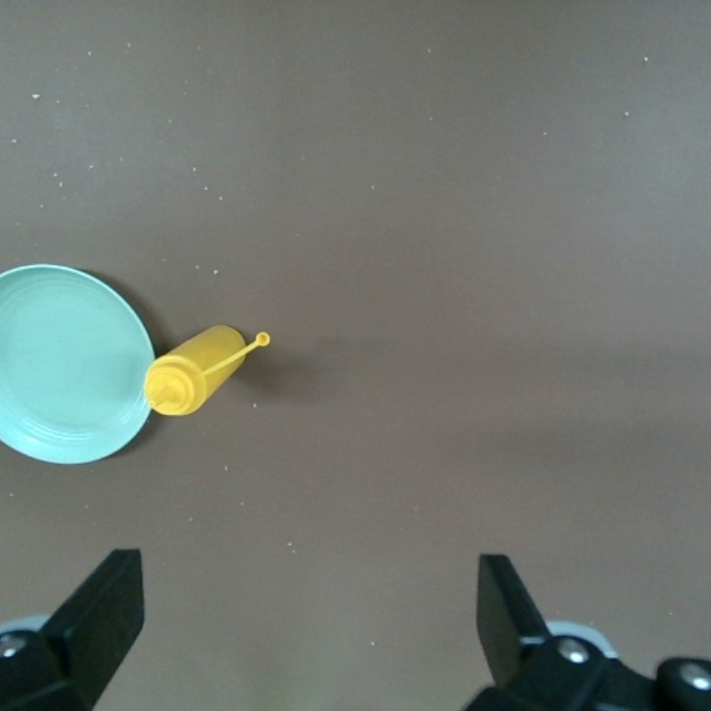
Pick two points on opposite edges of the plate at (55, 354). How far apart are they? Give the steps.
True size ≈ 19.7 cm
Edges: (45, 460), (60, 265)
Apparent size = √((60 − 45)² + (460 − 265)²) = 196 px
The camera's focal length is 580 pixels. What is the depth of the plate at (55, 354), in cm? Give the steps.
Distance = focal length × true size ÷ apparent size = 580 × 19.7 ÷ 196 = 58.3 cm
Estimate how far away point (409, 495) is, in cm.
59.1
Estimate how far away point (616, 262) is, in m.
0.531
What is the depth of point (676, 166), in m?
0.511
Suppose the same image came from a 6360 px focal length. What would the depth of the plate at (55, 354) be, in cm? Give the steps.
Distance = focal length × true size ÷ apparent size = 6360 × 19.7 ÷ 196 = 639.2 cm
